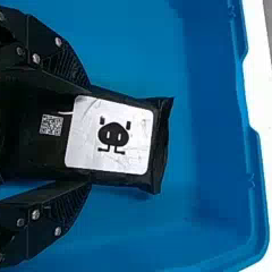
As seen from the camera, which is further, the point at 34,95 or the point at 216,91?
the point at 216,91

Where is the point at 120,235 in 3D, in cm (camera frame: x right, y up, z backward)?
(-1.3, -8.9, -22.5)

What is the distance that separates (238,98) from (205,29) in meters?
0.099

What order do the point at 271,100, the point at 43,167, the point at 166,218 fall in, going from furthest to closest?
the point at 271,100, the point at 166,218, the point at 43,167

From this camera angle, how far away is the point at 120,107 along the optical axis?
0.642ft

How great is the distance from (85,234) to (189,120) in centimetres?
16.1

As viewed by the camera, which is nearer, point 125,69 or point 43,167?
point 43,167

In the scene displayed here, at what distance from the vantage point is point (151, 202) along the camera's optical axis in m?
0.246

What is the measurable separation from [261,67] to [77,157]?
35.5 centimetres

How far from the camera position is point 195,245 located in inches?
8.12

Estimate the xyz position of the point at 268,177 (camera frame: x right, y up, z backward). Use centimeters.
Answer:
(20.1, -6.4, -35.0)

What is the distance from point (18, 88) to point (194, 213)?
203 millimetres

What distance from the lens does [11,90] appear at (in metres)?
0.186

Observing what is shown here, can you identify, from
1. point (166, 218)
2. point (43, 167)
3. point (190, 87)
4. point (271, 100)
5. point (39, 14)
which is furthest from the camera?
point (271, 100)

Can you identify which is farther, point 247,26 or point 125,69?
point 247,26

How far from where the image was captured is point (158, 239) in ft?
0.720

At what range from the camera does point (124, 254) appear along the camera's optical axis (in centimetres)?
19.3

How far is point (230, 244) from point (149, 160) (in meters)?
0.104

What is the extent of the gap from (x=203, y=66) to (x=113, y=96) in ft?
0.443

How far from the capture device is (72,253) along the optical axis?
196mm

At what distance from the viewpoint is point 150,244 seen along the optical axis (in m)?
0.211

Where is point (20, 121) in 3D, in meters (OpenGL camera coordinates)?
(-0.078, 0.010, -0.181)

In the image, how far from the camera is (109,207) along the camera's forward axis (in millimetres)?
226
